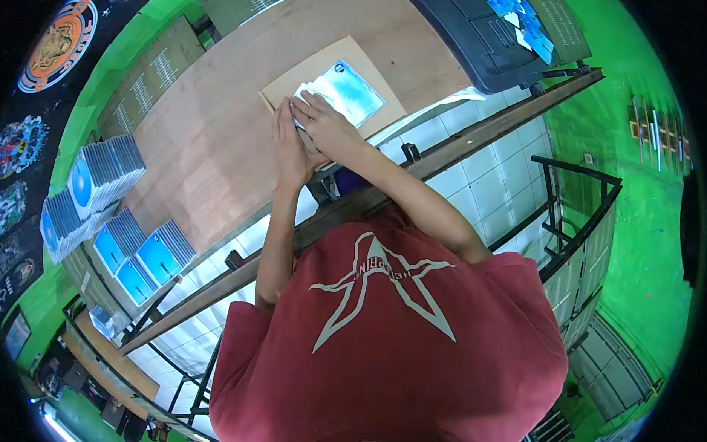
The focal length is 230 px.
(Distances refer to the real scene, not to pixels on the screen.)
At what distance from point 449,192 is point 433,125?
1.577ft

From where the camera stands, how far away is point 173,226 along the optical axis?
47.1 cm

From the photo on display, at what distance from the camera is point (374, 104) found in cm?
39.1

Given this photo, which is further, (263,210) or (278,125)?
(263,210)

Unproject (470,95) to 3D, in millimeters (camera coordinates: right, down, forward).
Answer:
(294, -313, 464)

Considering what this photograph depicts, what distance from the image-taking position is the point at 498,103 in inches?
47.96

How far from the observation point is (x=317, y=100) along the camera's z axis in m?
0.36

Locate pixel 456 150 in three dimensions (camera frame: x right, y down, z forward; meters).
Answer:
(0.244, -0.168, 0.493)

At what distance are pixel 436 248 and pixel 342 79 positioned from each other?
1.107 feet

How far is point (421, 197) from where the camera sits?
36.3 centimetres

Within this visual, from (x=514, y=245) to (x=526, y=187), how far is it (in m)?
0.49

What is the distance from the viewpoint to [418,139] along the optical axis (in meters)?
1.24

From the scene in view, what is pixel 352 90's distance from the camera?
0.38 meters

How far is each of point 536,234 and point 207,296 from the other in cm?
240.7

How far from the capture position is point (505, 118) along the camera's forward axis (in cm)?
46.7

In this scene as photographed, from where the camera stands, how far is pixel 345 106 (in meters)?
0.39

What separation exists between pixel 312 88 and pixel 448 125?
3.684 feet

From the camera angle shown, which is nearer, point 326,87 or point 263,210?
point 326,87

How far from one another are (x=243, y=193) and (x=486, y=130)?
1.991ft

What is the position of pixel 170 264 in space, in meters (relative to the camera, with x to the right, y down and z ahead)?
(-0.458, 0.106, 0.442)
